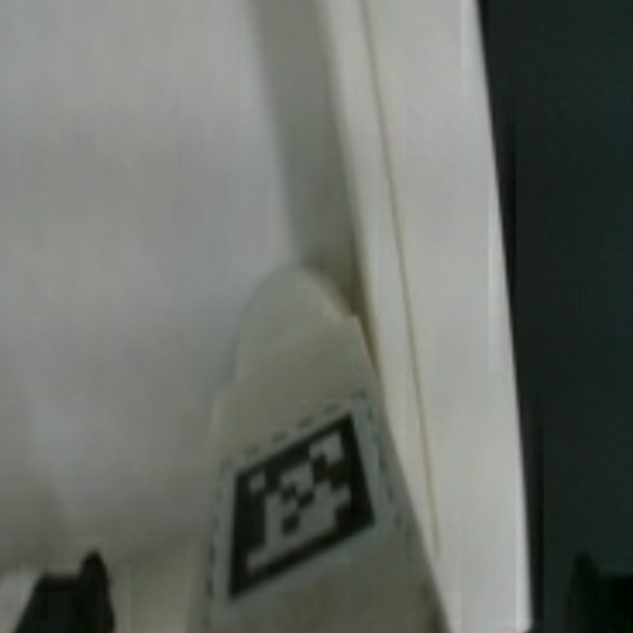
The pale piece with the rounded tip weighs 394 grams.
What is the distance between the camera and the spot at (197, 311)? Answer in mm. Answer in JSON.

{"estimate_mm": 137}

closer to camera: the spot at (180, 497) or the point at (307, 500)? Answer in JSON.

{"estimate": "point at (307, 500)"}

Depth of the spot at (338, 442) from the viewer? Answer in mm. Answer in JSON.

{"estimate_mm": 86}

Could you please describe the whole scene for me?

A pale piece with a rounded tip extends up from the bottom of the view, resting near a raised white edge. A broad whitish surface fills the left side, and a dark area lies along the right. The picture is rather blurry, with dark shapes peeking in at the lower corners.

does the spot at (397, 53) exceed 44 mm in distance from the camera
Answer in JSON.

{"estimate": true}

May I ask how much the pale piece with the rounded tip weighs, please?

It weighs 394 grams.

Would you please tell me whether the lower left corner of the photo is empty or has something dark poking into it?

Something dark is poking into the lower left corner.

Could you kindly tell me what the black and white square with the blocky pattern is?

It is a printed fiducial marker, similar to an AprilTag.

